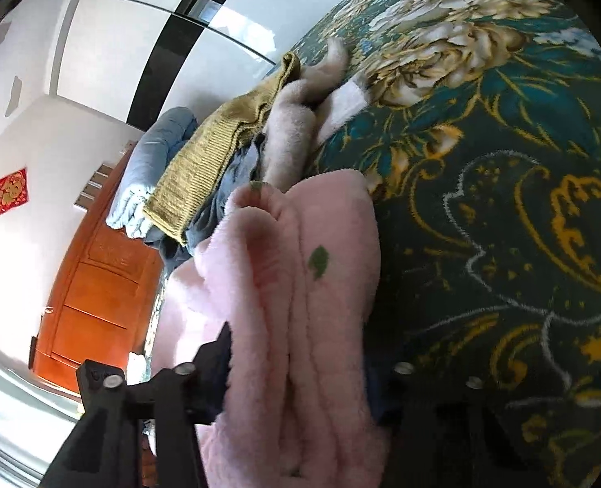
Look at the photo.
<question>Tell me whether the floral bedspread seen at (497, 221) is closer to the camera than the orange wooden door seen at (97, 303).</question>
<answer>yes</answer>
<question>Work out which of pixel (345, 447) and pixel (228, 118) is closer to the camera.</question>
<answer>From the camera's viewpoint, the closer of pixel (345, 447) and pixel (228, 118) is pixel (345, 447).</answer>
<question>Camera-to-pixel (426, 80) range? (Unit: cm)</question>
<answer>The distance between the lens and pixel (426, 80) is 16.8 centimetres.</answer>
